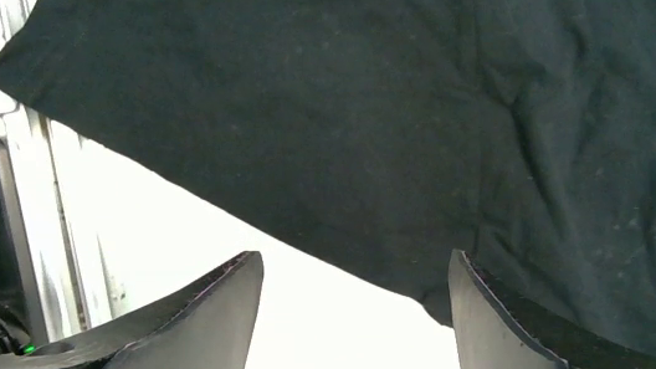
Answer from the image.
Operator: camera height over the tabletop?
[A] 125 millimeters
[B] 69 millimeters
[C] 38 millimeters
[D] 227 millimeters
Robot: [D] 227 millimeters
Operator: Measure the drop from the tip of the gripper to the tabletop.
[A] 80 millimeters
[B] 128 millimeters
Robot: [A] 80 millimeters
